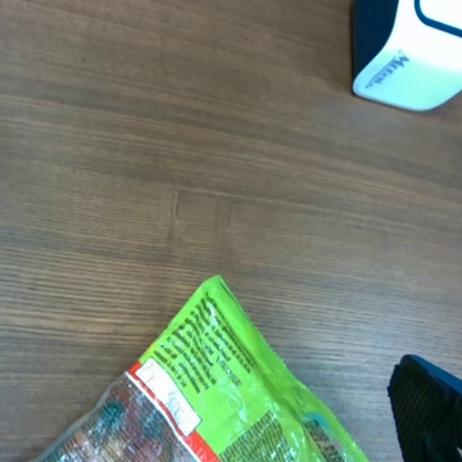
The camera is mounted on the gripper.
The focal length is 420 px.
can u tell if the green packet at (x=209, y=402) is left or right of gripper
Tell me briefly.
My answer: right.

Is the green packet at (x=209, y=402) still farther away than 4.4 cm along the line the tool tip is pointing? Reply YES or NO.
YES.

